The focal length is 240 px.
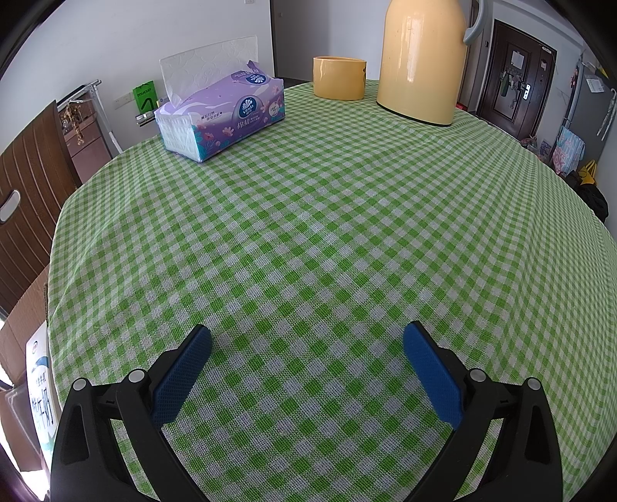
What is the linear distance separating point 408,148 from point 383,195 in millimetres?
100

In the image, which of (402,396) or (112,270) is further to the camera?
(112,270)

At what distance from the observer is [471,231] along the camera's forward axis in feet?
0.496

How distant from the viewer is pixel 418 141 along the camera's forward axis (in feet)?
0.773

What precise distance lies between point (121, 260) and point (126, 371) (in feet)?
0.280

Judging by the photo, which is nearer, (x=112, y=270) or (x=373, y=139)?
(x=112, y=270)

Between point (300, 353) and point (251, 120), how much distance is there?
8.80 inches

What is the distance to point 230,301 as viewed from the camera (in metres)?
0.122

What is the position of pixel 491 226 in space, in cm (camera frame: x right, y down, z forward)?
(15.8, -2.8, 15.5)

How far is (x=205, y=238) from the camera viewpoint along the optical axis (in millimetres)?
148

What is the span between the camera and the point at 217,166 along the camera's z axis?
0.200 metres

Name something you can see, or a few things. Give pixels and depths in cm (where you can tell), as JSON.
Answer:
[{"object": "tall yellow thermos jug", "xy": [420, 58]}, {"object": "green-and-white checked tablecloth", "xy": [328, 232], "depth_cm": 15.0}]

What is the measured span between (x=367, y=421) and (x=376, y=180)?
171 millimetres

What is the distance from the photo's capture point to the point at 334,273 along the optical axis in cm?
13.2

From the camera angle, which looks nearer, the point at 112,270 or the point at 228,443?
the point at 228,443

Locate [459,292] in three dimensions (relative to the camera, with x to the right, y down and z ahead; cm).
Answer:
(9.3, 2.1, 12.2)

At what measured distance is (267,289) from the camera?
126 mm

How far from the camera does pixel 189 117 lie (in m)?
0.169
